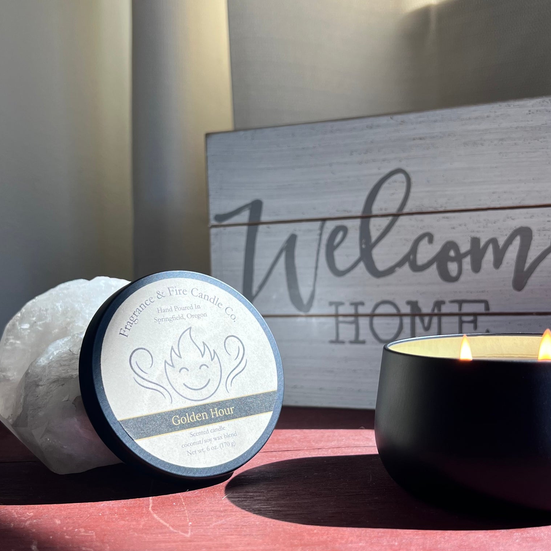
Question: From the camera, how far is the black candle lid (inches)?
Answer: 15.4in

Question: Check whether the width of the black candle lid is under 6in. Yes or no?
Answer: yes

Question: What's the depth of the white crystal rock in this frame (inches)?
Answer: 16.0in

